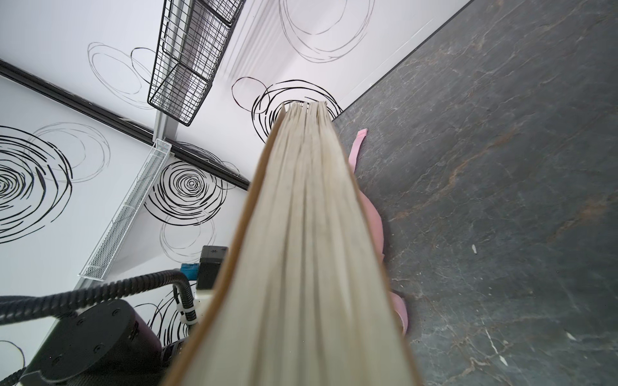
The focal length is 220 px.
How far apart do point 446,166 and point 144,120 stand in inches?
37.34

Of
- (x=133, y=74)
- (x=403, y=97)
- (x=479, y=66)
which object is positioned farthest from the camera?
(x=133, y=74)

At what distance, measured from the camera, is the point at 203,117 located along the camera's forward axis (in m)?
0.765

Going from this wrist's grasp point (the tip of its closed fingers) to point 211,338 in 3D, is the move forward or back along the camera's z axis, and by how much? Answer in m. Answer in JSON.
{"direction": "back", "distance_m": 0.040}

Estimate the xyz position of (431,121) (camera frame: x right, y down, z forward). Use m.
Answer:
(0.200, -0.101, 0.333)

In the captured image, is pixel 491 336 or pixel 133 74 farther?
pixel 133 74

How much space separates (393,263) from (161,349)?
282mm

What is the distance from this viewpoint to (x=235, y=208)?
0.970m

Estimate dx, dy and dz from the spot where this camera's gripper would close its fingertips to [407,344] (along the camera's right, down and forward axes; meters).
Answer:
(0.112, 0.099, 0.130)

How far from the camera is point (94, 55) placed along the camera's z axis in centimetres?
60.6

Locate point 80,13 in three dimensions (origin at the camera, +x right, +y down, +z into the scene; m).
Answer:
(-0.535, -0.405, 0.521)

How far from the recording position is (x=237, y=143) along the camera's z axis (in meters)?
0.843

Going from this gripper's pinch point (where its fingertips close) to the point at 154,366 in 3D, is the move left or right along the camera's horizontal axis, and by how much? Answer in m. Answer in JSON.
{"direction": "left", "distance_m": 0.043}

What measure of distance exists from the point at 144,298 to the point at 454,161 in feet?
2.948

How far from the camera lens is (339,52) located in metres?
0.506

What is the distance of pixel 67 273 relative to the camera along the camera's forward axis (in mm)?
613

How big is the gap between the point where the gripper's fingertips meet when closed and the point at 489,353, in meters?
0.204

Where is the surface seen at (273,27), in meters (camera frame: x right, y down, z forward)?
(-0.065, -0.348, 0.490)

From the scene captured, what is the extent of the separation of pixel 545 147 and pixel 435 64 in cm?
23.0

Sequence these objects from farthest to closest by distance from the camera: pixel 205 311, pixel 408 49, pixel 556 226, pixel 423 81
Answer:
1. pixel 408 49
2. pixel 423 81
3. pixel 556 226
4. pixel 205 311

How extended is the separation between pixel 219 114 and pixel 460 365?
0.805 meters

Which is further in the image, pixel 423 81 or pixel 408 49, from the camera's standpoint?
pixel 408 49

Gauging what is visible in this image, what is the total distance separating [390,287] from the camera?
0.282 meters

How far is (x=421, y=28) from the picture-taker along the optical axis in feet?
1.432

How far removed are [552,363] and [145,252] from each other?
92.6 cm

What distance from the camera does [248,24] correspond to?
0.495 meters
